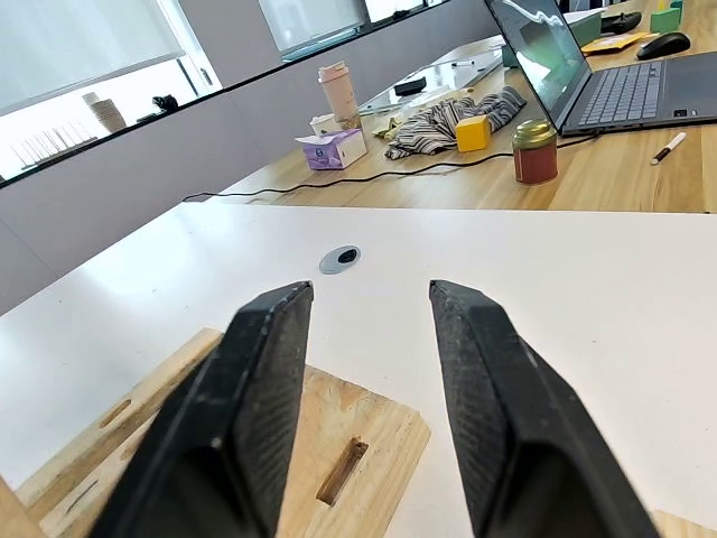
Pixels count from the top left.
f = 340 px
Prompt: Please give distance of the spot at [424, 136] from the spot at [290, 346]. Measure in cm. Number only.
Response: 69.9

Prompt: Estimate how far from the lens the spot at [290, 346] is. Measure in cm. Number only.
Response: 7.6

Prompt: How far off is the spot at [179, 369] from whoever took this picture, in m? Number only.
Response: 0.343

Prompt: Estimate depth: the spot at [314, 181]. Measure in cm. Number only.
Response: 80.5

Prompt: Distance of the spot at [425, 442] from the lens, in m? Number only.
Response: 0.213

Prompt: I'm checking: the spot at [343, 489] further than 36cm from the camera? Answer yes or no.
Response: no

